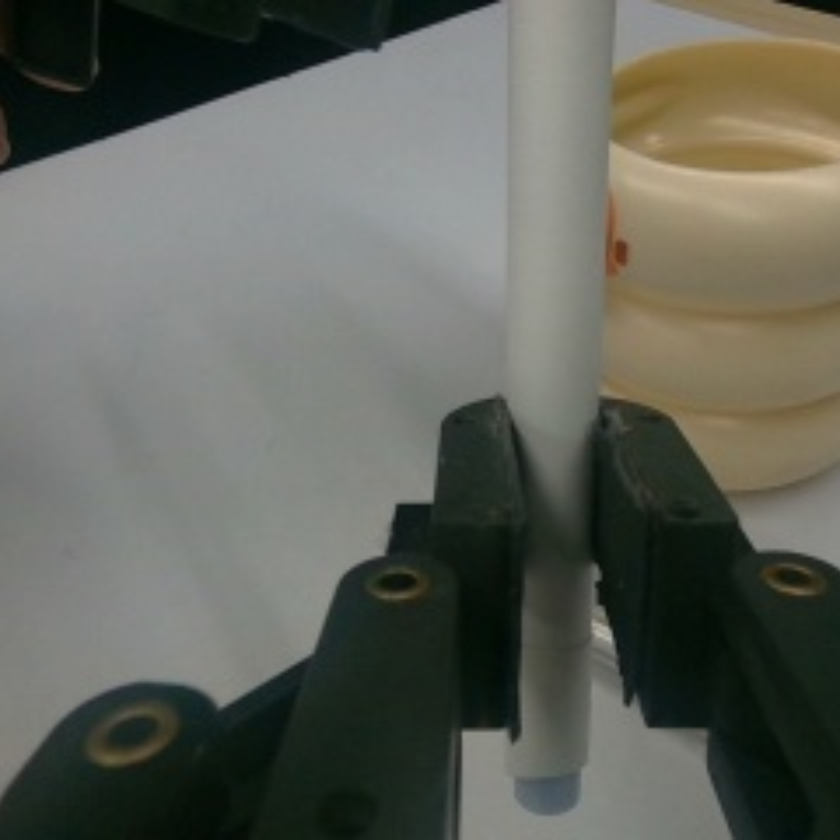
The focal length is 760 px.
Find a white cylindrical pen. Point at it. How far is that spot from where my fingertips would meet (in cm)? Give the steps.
Where the fingertips would meet: pixel (544, 477), depth ≈ 11.2 cm
White cylindrical pen: pixel (561, 61), depth ≈ 7.6 cm
Forward = object depth - fingertip depth = 7.6 - 11.2 = -3.6 cm
Right of the fingertips ≈ -0.1 cm
Down from the fingertips ≈ -4.4 cm
Total distance = √(forward² + right² + down²) = √((-3.6)² + (-0.1)² + (-4.4)²) = 5.7 cm
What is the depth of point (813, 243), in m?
0.157
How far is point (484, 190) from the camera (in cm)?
36.7
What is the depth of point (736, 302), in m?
0.169
